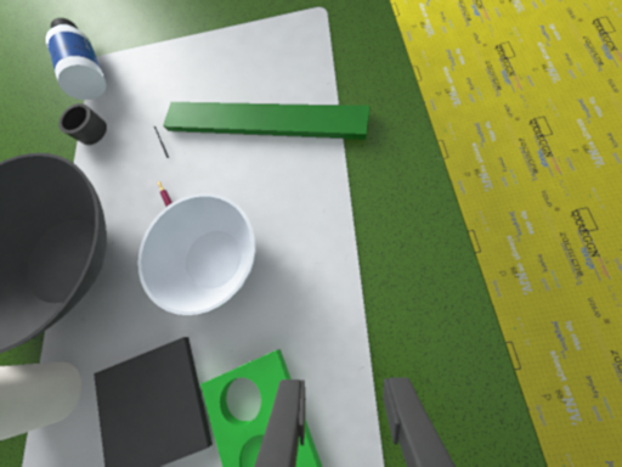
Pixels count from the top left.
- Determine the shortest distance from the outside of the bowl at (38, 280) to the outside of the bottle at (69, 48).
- 114 millimeters.
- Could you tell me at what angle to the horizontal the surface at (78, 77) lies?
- 90°.
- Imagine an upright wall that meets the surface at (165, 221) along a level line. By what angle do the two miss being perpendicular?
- 70°.
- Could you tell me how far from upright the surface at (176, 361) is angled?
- 90°.
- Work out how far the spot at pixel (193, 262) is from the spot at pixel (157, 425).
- 141 millimeters.
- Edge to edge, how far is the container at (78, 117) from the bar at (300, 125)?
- 83 millimeters.
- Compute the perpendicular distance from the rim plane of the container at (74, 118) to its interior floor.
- 22 millimeters.
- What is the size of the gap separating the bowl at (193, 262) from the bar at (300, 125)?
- 91 millimeters.
